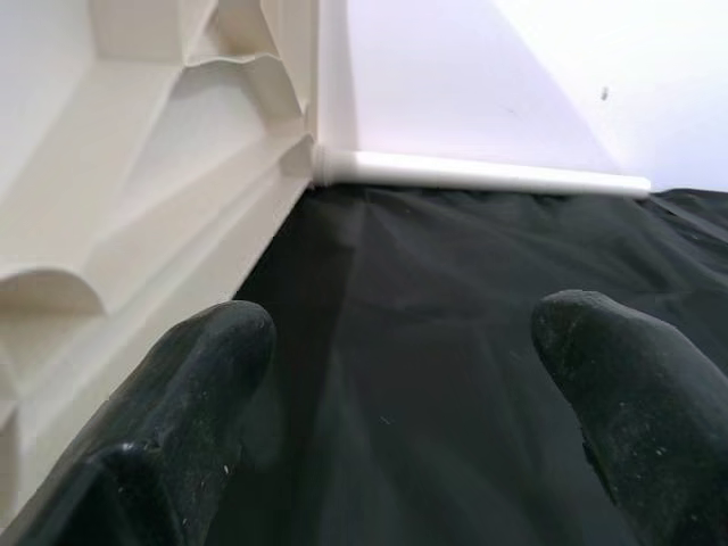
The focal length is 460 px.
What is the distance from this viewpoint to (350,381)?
0.23 metres

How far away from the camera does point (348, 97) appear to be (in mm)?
527

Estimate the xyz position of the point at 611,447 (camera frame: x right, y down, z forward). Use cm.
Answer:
(4.0, 2.9, 7.4)

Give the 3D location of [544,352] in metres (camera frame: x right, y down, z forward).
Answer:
(0.038, 0.018, 0.098)

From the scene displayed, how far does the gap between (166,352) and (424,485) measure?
0.14 meters

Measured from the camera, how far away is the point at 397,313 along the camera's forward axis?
0.983ft

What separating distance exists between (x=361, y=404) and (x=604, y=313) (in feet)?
0.51

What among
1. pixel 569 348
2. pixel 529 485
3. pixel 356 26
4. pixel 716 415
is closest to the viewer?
pixel 716 415

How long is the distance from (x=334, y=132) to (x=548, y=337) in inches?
19.11

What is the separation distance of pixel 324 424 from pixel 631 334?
155 millimetres

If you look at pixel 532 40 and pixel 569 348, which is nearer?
pixel 569 348

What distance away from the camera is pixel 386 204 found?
46.4 centimetres

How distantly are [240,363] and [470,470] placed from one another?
13.9cm

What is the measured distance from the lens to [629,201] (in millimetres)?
513

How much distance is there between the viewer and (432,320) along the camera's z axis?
0.29 metres

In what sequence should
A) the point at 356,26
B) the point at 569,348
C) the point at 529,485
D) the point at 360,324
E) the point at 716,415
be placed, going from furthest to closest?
the point at 356,26
the point at 360,324
the point at 529,485
the point at 569,348
the point at 716,415

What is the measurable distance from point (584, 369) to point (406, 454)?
127 mm

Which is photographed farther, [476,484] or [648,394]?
[476,484]

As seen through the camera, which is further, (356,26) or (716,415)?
(356,26)

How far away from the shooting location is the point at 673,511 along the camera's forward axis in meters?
0.06

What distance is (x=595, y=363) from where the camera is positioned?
0.261 feet

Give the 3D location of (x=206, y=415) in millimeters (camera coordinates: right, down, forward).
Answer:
(-24, 23, 69)

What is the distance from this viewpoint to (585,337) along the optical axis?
3.28 inches
